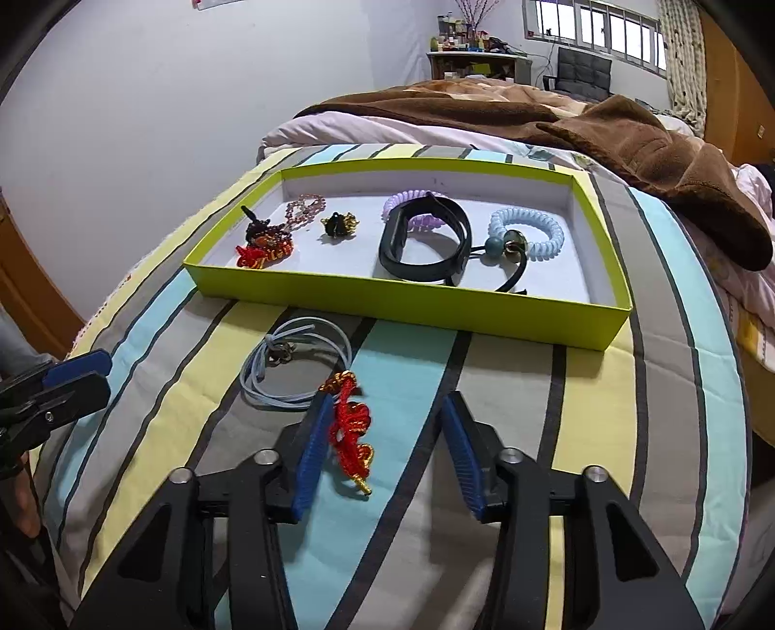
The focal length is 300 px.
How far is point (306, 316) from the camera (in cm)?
17.0
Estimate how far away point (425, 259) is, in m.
0.185
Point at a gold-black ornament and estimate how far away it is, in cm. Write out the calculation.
Position in the image: (339, 226)
Edge pixels: (336, 211), (346, 239)
Span in pixels = sqrt((346 - 336)^2 + (239 - 211)^2) = 30 px
True span: about 2.2 cm
Depth = focal length * true span / span in pixels = 300 * 2.2 / 30 = 22.0 cm
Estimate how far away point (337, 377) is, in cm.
12.5
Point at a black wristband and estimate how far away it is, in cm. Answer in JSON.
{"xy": [422, 243], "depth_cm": 19.6}
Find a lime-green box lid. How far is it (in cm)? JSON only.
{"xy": [402, 303], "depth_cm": 14.4}
